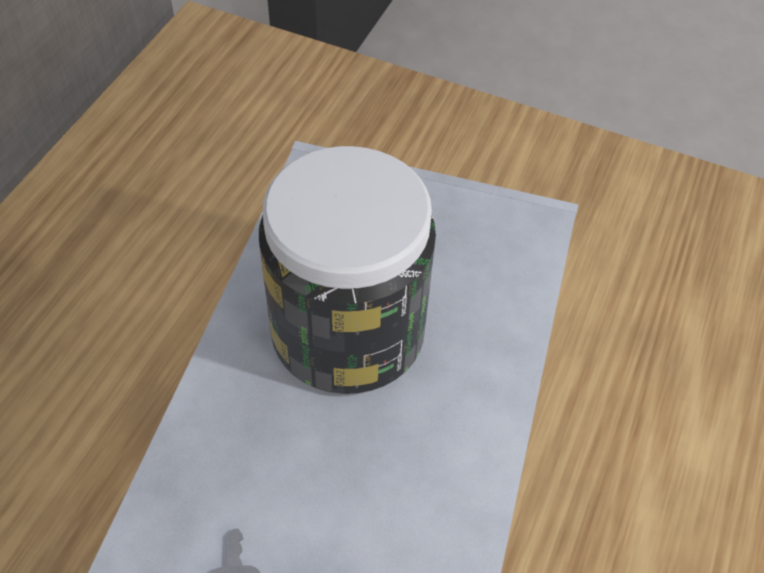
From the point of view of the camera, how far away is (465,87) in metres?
0.98

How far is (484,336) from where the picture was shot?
0.52 metres

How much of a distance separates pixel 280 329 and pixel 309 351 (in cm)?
1.9

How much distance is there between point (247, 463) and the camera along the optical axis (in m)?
0.47

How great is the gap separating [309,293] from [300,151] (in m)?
0.20

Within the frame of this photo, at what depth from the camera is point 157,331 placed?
0.79m

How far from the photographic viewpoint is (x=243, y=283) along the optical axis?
1.748ft

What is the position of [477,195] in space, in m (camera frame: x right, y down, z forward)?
(0.061, -0.058, 0.579)

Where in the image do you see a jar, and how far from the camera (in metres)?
[347, 267], 0.404 metres

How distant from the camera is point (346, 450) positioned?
471mm

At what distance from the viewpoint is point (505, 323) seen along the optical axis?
20.51 inches

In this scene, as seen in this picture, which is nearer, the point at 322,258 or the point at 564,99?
the point at 322,258

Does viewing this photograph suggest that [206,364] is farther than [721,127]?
No

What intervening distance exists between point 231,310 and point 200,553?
0.14 metres

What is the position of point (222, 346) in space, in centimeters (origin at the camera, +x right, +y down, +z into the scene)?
(-8.9, 3.4, 50.7)

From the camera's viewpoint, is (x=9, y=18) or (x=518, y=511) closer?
(x=518, y=511)

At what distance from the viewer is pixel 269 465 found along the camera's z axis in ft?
1.52

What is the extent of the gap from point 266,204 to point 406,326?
93mm
